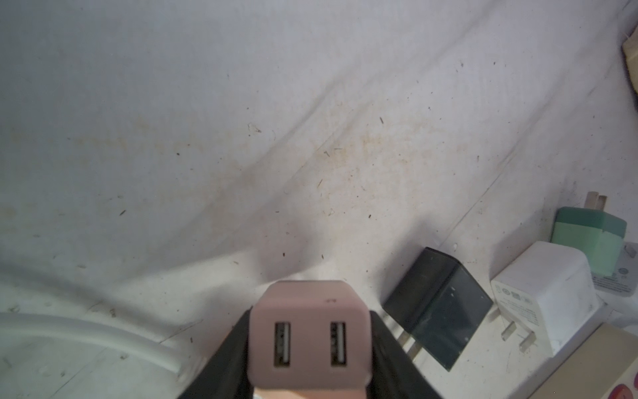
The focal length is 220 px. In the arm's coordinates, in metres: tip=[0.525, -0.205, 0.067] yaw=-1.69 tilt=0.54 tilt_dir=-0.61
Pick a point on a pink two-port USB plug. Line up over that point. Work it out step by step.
Pink two-port USB plug: pixel (310, 344)
Spot straight below the gripper: (313, 324)
Gap right in the picture: about -0.008 m
Gap up in the picture: about 0.008 m (measured parallel to the ground, though from here the point appears below the landing spot)
Picture right, in the arm's axes = (cos(yaw), sin(yaw)) = (cos(-1.69), sin(-1.69)) = (-0.119, -0.993)
Picture up, in the arm's axes = (-sin(yaw), cos(yaw)) = (0.993, -0.119)
Move = gap right * picture right + gap up * picture up = -0.008 * (-0.119, -0.993) + 0.008 * (0.993, -0.119) = (0.009, 0.007) m
Target = tip + move = (0.525, -0.205) + (0.009, 0.007) = (0.534, -0.198) m
Distance to move = sqrt(0.009^2 + 0.007^2) = 0.011 m
Lined up to begin with (within 0.02 m)? 0.011 < 0.02, so yes
